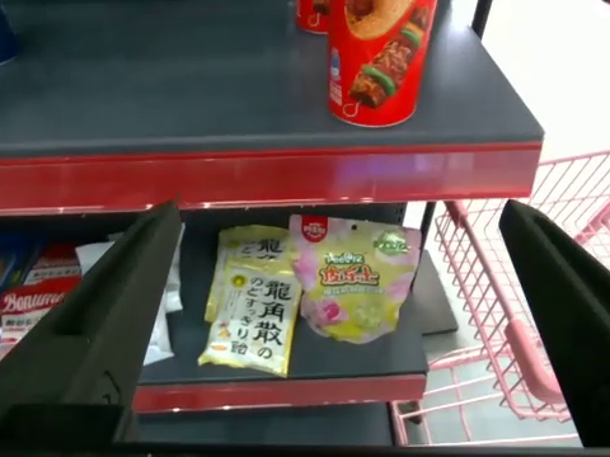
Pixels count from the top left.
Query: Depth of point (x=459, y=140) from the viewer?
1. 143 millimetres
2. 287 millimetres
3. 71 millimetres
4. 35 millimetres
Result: 2
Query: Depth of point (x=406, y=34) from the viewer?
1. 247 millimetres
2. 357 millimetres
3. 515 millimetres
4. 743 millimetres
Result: 1
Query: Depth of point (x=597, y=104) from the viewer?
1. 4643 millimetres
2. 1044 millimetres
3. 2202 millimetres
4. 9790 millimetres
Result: 3
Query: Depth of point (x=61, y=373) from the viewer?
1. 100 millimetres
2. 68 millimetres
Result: 2
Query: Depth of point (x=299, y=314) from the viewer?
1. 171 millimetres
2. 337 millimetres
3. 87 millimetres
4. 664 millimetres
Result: 4
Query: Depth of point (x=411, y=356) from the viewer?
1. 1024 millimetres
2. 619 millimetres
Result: 2
